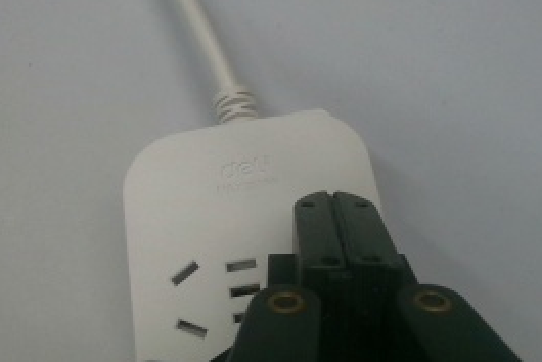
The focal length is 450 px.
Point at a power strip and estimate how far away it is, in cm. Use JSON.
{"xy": [217, 178], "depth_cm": 11.7}
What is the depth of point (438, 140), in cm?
15.6
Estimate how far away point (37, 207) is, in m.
0.148
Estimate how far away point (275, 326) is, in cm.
6.5
